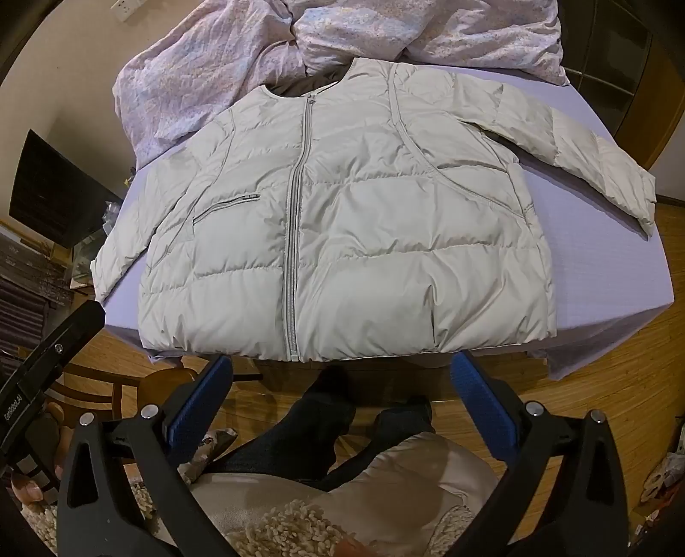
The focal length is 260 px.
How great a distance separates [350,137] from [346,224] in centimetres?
14.6

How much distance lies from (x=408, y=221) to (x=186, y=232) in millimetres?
329

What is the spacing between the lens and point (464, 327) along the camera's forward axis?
226 mm

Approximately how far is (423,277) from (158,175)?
0.558 meters

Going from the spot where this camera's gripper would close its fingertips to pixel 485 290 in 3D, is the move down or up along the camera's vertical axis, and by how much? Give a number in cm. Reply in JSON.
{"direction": "up", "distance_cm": 2.4}

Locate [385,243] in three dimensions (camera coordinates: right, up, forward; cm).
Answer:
(4.6, 3.6, 27.3)

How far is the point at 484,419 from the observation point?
0.075 m

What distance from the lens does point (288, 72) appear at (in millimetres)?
432

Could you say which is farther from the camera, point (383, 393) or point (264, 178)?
point (383, 393)

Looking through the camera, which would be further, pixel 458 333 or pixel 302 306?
pixel 302 306

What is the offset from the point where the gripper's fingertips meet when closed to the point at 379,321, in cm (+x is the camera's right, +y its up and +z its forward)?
(3.4, -0.4, 10.9)

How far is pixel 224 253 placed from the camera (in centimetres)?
31.4

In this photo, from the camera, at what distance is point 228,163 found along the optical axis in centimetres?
39.5

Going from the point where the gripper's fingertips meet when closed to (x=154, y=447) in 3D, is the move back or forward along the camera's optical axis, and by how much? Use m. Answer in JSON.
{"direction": "back", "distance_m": 0.080}

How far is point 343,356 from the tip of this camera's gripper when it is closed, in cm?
13.1

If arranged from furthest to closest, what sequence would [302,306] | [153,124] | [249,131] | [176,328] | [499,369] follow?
[499,369], [153,124], [249,131], [176,328], [302,306]

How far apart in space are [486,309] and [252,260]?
25.8 cm

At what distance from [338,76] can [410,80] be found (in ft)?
0.478

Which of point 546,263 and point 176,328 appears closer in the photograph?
point 546,263

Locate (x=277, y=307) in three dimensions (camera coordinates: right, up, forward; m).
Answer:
(-0.067, -0.032, 0.271)

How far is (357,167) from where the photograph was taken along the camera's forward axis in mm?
315

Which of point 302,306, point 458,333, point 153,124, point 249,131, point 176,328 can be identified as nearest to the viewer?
point 458,333

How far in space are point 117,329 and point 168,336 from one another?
11.82 inches

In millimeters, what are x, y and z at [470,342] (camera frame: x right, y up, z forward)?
(122, -61, 224)

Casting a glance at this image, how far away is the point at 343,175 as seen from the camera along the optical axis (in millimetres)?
316

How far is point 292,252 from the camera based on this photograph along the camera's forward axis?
0.290 metres

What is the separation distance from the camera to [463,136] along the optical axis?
0.292 m
